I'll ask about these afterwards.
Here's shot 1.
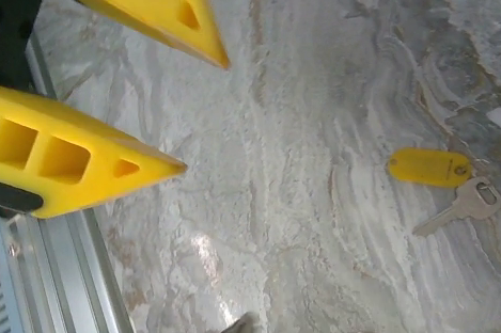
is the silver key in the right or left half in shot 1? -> right
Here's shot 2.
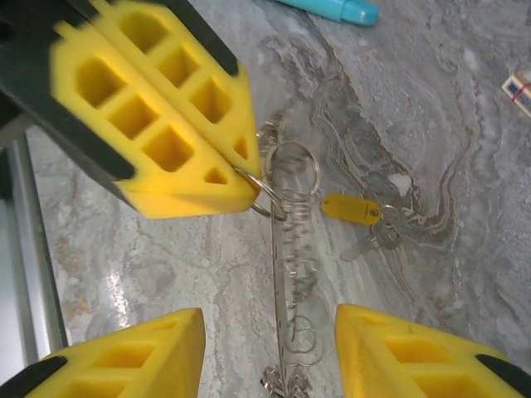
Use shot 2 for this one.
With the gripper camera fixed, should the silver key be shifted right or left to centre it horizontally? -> left
